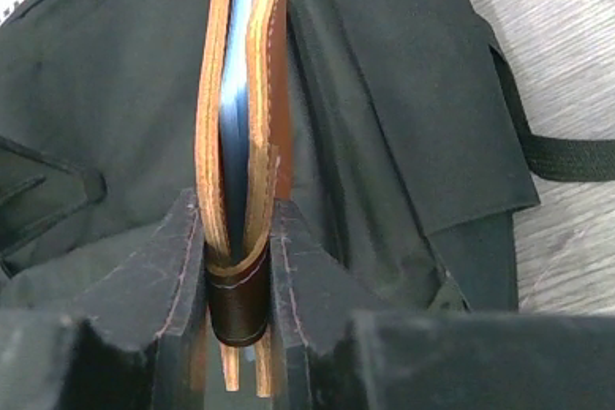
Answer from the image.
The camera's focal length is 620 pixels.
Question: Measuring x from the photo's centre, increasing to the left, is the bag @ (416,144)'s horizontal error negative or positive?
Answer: negative

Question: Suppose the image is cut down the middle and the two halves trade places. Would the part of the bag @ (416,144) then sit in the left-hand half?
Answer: yes

